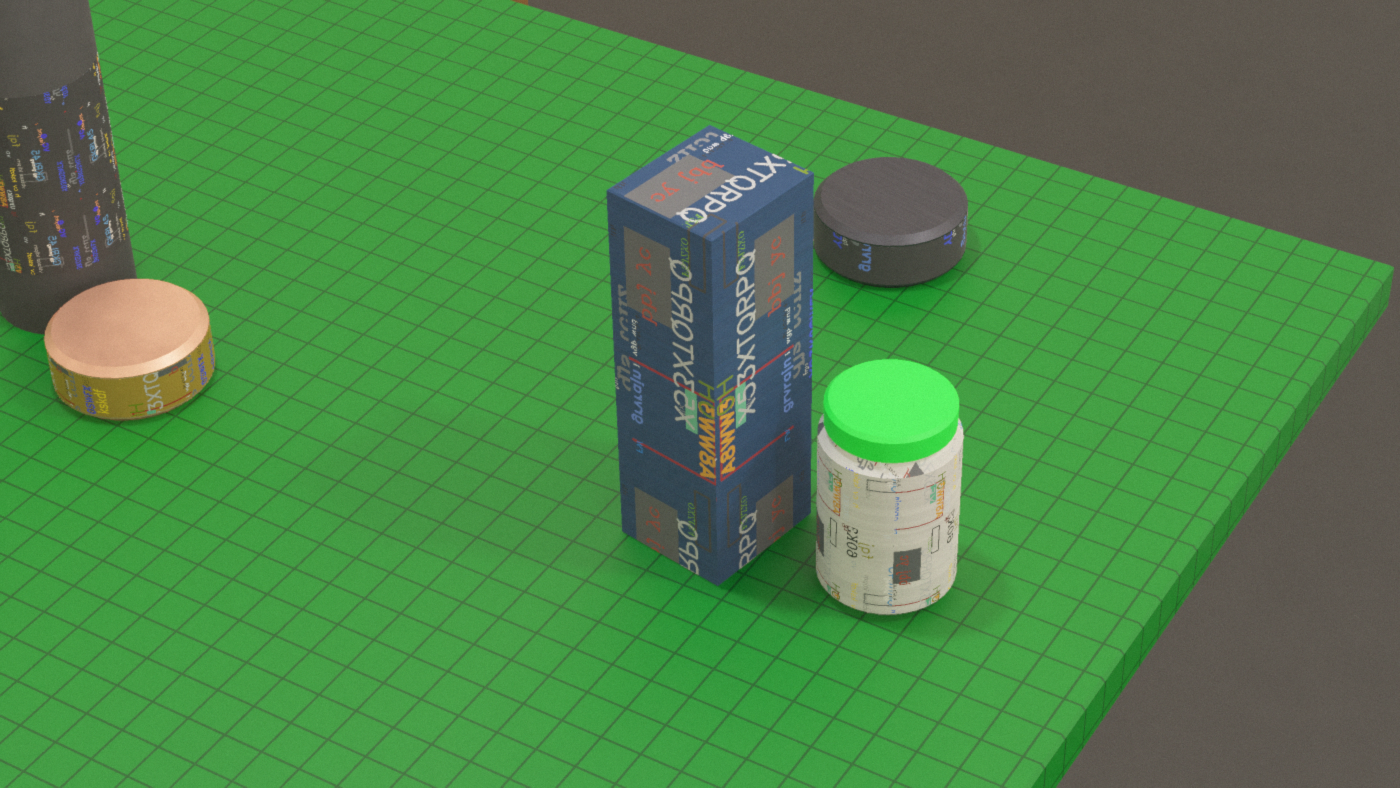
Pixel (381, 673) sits 1.3 m from the camera.
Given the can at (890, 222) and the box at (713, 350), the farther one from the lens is the can.
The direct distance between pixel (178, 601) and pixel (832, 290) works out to 0.4 m.
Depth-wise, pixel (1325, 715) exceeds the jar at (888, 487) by 1.3 m.
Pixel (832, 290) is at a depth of 1.5 m.
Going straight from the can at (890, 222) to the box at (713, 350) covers 0.3 m.
